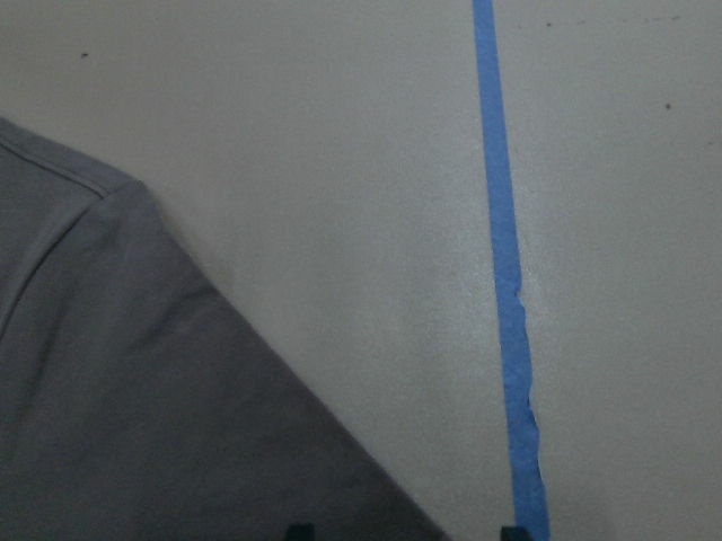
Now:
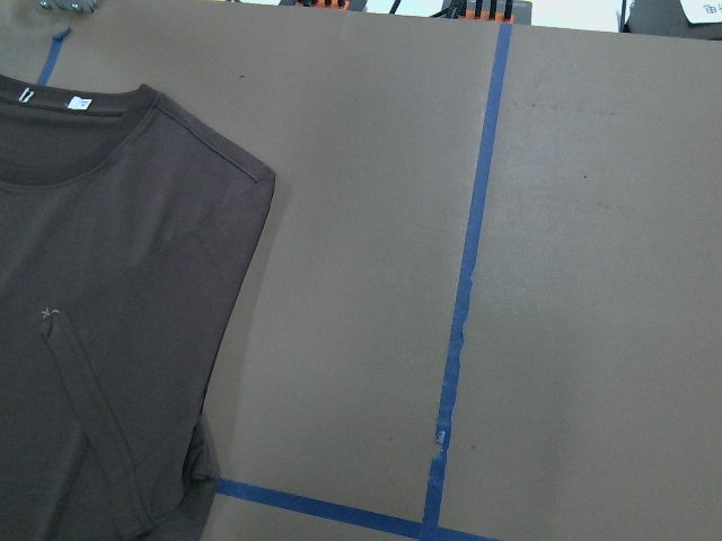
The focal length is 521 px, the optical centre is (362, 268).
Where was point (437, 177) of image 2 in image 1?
[418, 144]
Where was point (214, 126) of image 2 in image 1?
[35, 126]
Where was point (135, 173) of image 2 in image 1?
out of view
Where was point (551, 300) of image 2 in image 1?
[685, 318]
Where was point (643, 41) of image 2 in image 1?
out of view
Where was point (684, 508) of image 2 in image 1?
out of view
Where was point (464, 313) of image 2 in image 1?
[524, 372]
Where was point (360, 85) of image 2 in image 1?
[271, 37]
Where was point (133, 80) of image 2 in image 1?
out of view
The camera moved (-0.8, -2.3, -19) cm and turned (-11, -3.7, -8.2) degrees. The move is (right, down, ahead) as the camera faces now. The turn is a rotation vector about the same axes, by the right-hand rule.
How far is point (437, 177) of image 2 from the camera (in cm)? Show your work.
In image 1: (418, 144)
Lens distortion: small
With the camera's turn undone = (418, 144) rotated by (11, 3.7, 8.2) degrees = (483, 43)
Shift in y = 43 - 177 = -134 px
Pixels from centre = 43 - 268 = -225 px
Depth = (focal length × move down - pixels from centre × move ahead) / shift = (521 × (-2.3) - (-225) × (-19)) / (-134) = (-1198.3 - 4275) / (-134) = -5473.3 / (-134) = 40.8 cm
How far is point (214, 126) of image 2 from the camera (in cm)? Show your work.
In image 1: (35, 126)
Lens distortion: small
With the camera's turn undone = (35, 126) rotated by (11, 3.7, 8.2) degrees = (87, -27)
Shift in y = -27 - 126 = -153 px
Pixels from centre = -27 - 268 = -295 px
Depth = (focal length × move down - pixels from centre × move ahead) / shift = (521 × (-2.3) - (-295) × (-19)) / (-153) = (-1198.3 - 5605) / (-153) = -6803.3 / (-153) = 44.5 cm
